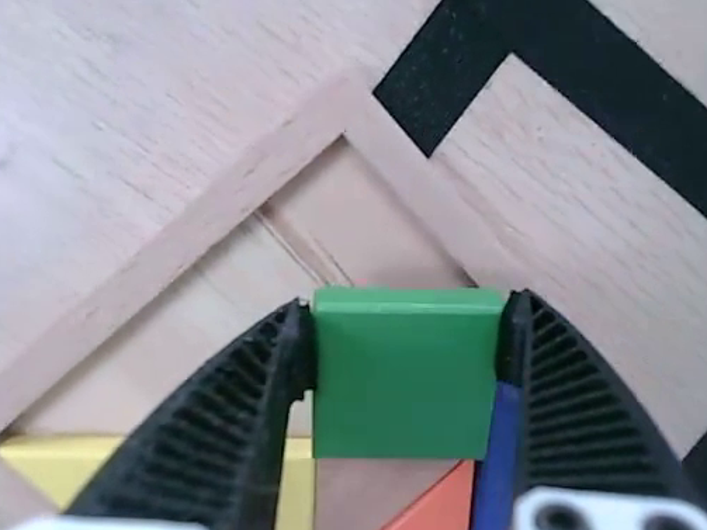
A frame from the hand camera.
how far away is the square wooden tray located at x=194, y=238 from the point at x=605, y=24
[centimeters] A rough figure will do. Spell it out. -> Ten centimetres
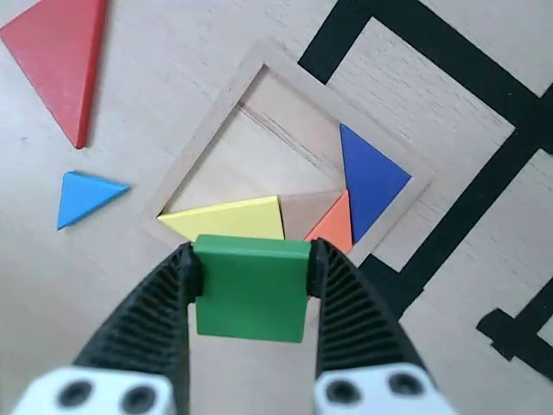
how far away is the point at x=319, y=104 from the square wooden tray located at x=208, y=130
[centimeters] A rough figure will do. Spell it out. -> Six centimetres
